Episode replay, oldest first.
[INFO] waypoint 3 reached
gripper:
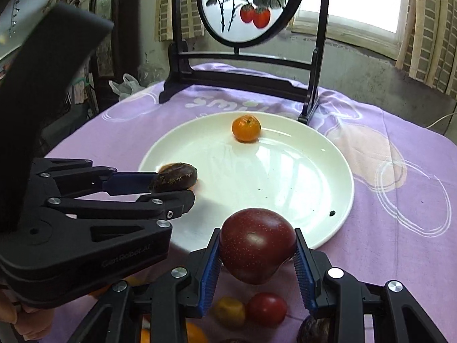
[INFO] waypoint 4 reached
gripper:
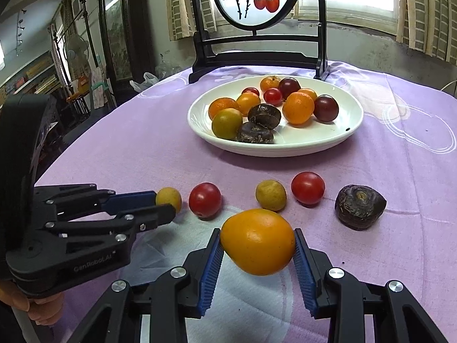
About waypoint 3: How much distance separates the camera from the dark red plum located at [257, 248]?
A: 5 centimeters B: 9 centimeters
B
